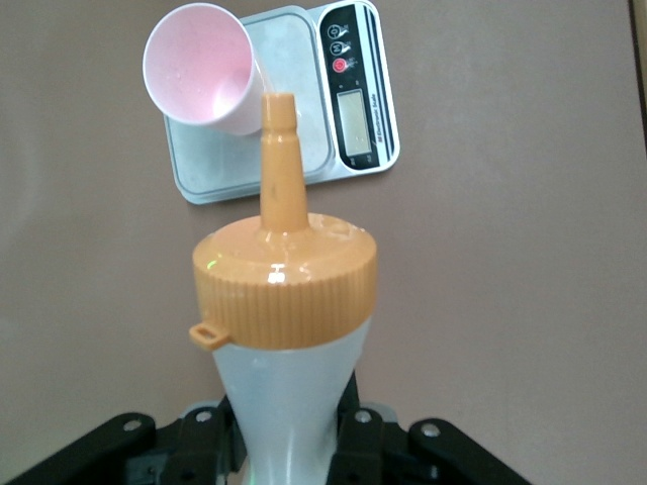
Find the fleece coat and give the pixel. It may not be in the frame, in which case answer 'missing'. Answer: missing
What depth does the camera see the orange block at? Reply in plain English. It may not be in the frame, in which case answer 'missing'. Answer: missing
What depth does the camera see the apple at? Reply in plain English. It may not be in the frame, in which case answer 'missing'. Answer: missing
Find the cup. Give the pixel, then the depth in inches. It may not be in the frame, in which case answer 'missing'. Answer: (x=198, y=67), 11.5 inches
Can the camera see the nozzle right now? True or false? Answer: true
